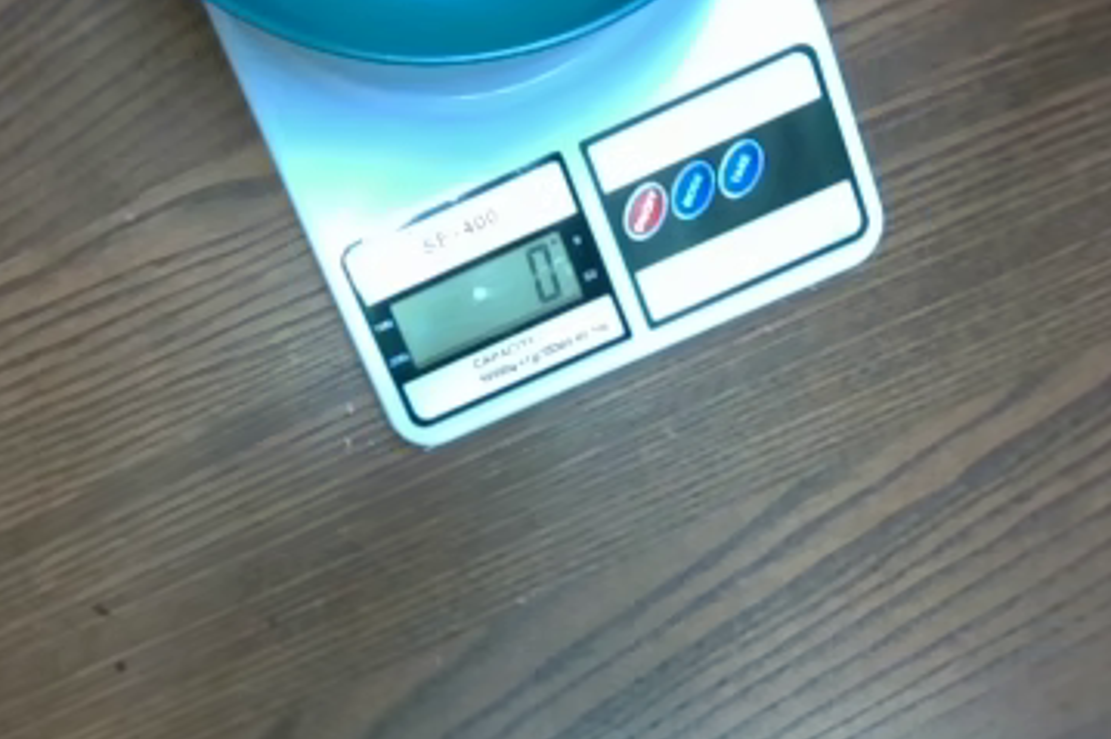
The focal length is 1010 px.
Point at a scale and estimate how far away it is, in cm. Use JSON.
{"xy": [564, 202], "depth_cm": 28.1}
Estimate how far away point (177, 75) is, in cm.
29.8
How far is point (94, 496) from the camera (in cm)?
31.5
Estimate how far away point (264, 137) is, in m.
0.300
